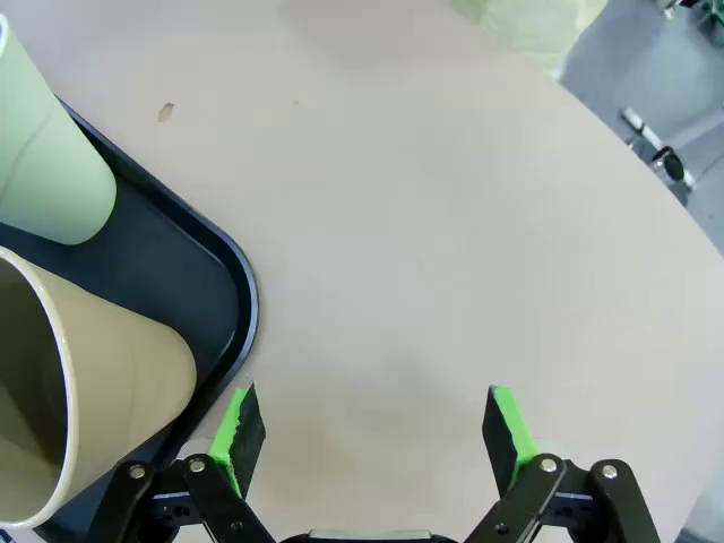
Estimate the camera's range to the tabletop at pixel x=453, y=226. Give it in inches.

Roughly 10.5 in.

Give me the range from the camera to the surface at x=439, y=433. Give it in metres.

Roughly 0.244 m.

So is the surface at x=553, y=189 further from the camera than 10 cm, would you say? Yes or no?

Yes.

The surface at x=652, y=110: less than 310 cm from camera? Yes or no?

Yes.

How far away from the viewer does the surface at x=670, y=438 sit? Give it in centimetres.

Roughly 26.7 cm.

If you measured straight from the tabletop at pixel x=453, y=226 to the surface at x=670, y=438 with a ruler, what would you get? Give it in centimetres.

Roughly 27.0 cm.

